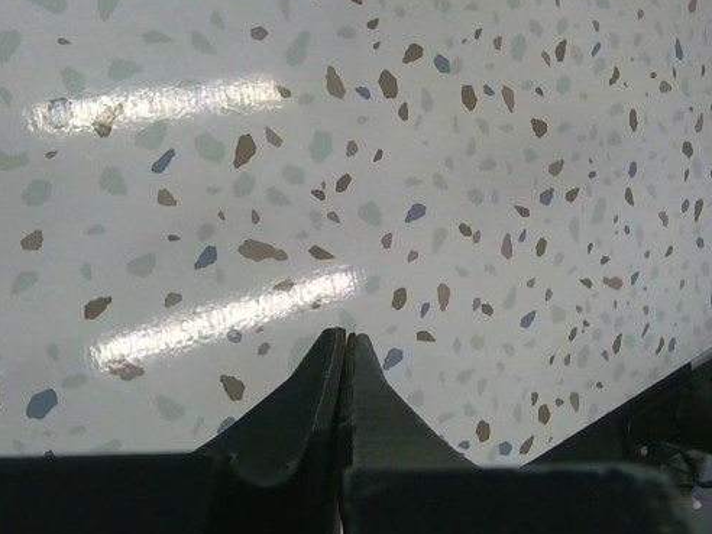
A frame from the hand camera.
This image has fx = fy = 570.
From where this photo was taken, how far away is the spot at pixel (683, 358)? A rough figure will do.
I'd estimate 0.59 m.
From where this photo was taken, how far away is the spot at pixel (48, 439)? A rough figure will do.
I'd estimate 0.29 m.
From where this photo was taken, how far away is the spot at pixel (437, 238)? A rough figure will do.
I'd estimate 0.40 m.
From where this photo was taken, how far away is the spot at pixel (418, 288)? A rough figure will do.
I'd estimate 0.40 m.
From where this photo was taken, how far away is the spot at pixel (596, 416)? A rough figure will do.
I'd estimate 0.52 m.
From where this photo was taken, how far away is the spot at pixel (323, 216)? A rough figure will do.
I'd estimate 0.36 m.
